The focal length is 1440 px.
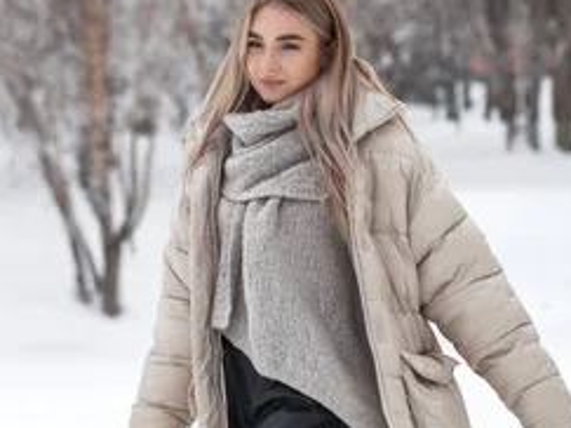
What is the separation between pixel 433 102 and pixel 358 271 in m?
57.3

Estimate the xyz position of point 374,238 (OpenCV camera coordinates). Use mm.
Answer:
(177, 49, 2855)

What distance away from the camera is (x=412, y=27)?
37355 mm

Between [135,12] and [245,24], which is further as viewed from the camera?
[135,12]

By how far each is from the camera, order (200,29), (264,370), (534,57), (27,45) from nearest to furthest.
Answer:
(264,370), (27,45), (200,29), (534,57)

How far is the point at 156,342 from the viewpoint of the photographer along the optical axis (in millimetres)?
3125

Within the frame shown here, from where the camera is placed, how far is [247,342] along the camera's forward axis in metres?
2.90

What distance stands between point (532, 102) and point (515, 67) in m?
0.89

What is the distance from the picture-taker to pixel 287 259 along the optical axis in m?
2.86

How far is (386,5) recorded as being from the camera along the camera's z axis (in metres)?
26.6

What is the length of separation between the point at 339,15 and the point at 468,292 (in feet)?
2.06

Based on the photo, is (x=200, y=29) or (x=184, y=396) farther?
(x=200, y=29)

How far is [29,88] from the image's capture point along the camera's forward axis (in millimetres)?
13898

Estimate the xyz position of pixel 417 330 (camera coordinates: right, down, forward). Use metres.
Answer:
(0.27, 0.23, 2.90)

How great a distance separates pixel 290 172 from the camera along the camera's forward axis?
9.42 ft

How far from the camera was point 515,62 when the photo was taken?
32520mm

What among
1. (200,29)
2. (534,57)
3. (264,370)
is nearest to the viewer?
(264,370)

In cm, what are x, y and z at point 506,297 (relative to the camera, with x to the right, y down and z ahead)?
(45, 17, 290)

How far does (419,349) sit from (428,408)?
126 millimetres

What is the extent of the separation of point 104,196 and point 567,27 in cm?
1879

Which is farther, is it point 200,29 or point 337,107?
point 200,29

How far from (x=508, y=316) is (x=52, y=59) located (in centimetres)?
1229

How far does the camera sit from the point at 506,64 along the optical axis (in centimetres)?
3258
